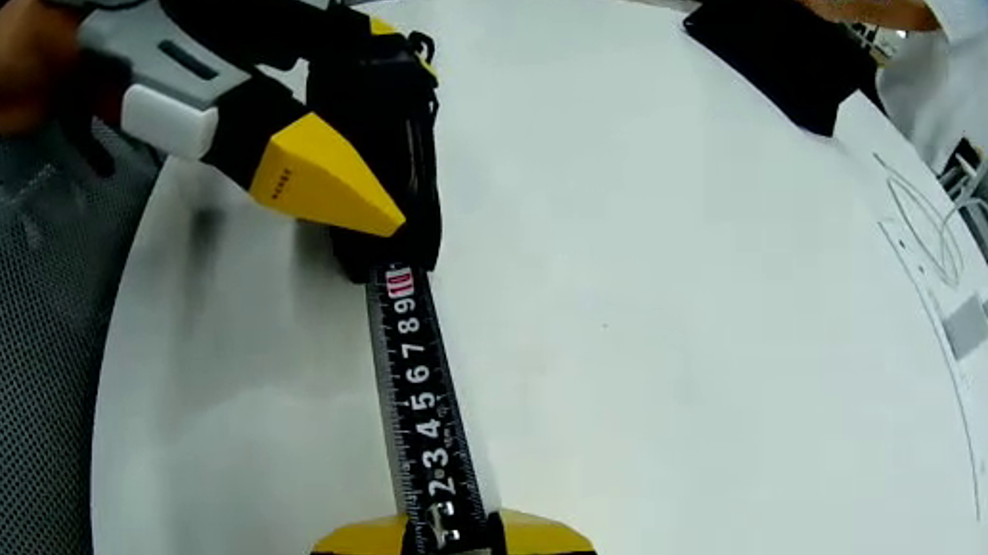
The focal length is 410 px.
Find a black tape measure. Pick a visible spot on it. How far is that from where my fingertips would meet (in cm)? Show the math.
Where the fingertips would meet: at (454, 510), depth ~ 12.5 cm
Black tape measure: at (427, 443), depth ~ 12.6 cm
Ahead = object depth - fingertip depth = 12.6 - 12.5 = 0.1 cm
Right of the fingertips ~ -0.9 cm
Down from the fingertips ~ -2.4 cm
Distance = sqrt(ahead**2 + right**2 + down**2) = sqrt(0.1**2 + (-0.9)**2 + (-2.4)**2) = 2.6 cm
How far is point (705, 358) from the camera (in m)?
0.15
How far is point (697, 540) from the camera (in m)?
0.11
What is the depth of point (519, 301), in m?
0.16
